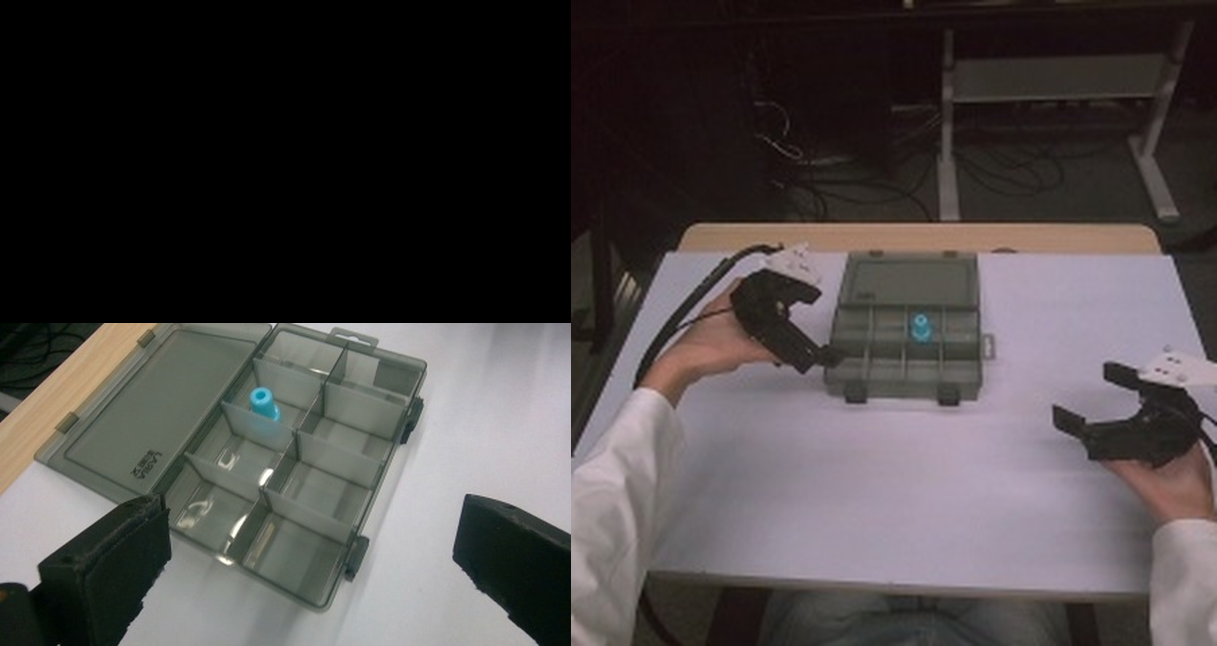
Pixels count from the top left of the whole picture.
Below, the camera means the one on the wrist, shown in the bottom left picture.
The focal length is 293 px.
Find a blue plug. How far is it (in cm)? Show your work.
Location: (266, 402)
Edges: (250, 403), (275, 403)
Apparent size = 275 - 250 = 25 px
True size ≈ 2.0 cm
Depth = focal length · true size / apparent size = 293 · 2.0 / 25 = 23.4 cm
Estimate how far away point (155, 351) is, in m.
0.306
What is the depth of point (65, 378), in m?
0.339
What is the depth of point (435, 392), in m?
0.263
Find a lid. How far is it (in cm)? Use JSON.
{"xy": [154, 411], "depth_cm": 27.4}
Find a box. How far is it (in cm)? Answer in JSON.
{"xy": [317, 451], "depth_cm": 21.5}
